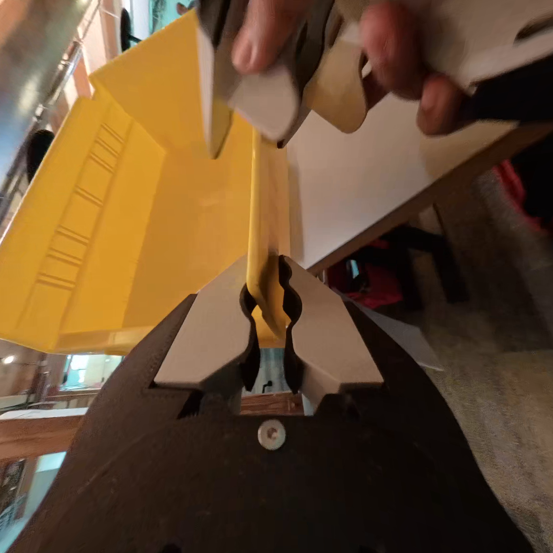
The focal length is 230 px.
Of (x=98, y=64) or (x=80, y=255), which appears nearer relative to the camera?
(x=80, y=255)

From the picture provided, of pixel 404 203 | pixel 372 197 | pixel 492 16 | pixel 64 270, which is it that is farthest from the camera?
pixel 372 197

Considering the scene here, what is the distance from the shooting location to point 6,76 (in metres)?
2.157

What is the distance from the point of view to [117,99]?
0.903 ft

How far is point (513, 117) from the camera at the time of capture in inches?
3.48

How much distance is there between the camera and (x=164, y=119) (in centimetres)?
29.4

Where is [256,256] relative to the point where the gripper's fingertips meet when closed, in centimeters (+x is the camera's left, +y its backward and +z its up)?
(0.9, 5.0, -0.6)

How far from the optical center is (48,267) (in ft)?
0.635

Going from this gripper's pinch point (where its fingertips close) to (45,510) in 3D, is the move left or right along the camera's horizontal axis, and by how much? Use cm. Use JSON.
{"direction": "left", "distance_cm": 4.3}

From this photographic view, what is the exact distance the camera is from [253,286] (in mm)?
99

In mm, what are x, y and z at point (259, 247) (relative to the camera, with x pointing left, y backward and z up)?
(8, -107, 13)

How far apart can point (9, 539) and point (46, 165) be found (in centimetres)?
646.3

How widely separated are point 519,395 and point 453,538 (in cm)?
123.4

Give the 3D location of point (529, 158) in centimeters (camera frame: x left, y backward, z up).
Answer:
(-75.5, -69.3, 35.2)

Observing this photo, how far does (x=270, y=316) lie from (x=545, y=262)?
1.197 meters

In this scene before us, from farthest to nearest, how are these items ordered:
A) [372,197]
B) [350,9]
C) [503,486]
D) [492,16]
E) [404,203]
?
[503,486] → [372,197] → [404,203] → [350,9] → [492,16]

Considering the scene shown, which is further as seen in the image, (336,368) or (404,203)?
(404,203)

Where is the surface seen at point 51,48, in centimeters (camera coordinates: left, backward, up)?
(246.6, -254.5, 250.4)

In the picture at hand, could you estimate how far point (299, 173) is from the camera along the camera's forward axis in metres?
0.464

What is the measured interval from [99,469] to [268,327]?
0.307ft

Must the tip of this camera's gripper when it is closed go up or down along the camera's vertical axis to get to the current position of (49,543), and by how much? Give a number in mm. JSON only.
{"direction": "down", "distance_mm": 58}

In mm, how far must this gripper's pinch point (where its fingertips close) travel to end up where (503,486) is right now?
1337

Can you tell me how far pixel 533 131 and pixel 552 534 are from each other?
4.208 feet

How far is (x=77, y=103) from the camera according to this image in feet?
0.782

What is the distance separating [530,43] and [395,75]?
0.041 m

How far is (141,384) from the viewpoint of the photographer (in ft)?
0.210

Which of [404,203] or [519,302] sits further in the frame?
[519,302]
